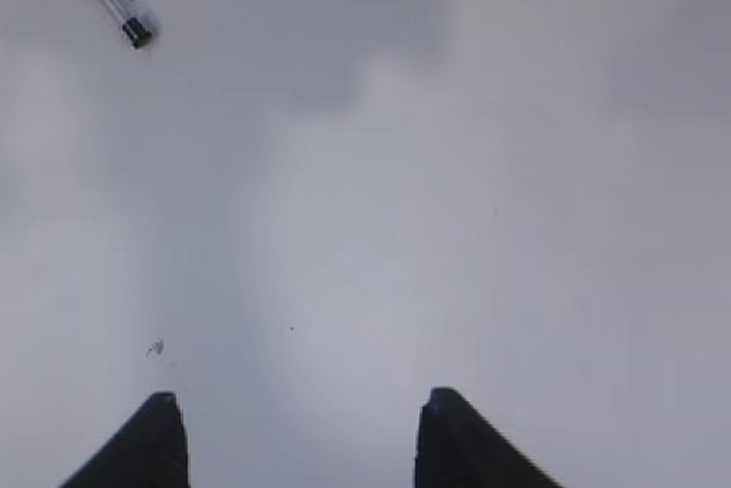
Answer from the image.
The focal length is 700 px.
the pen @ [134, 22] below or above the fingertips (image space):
above
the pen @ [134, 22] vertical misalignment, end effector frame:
up by 5 centimeters
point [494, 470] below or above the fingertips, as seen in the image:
below
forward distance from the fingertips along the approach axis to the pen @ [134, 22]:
17 centimeters
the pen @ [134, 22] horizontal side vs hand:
left
